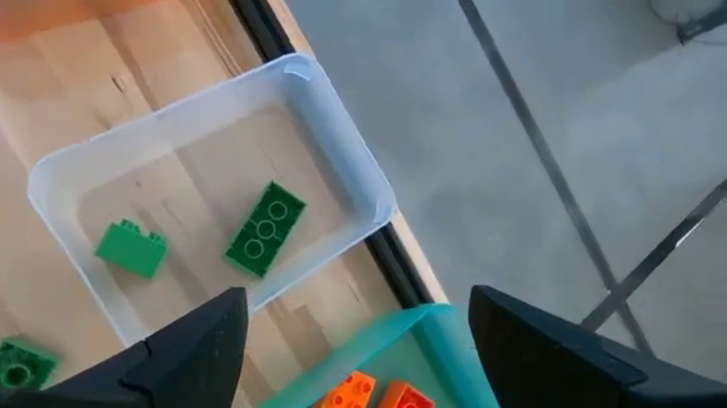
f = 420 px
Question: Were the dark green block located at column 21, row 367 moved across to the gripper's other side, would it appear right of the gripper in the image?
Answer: yes

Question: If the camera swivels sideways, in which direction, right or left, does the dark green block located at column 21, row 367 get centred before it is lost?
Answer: left

